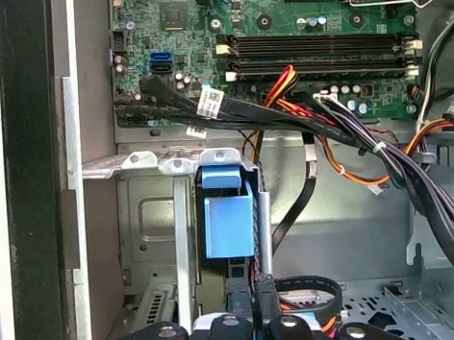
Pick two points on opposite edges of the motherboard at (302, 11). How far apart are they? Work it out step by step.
Physical size: about 24.3 cm
Opposite edges: (112, 11), (415, 11)
Size in pixels = 415 - 112 = 303 px
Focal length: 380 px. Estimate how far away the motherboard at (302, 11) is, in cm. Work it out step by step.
Depth = focal length * physical size / size in pixels = 380 * 24.3 / 303 = 30.5 cm
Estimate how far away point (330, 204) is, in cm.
32.7
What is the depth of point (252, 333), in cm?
10.4
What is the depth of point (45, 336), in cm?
14.5
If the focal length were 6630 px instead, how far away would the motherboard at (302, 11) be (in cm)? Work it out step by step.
Depth = focal length * physical size / size in pixels = 6630 * 24.3 / 303 = 531.7 cm
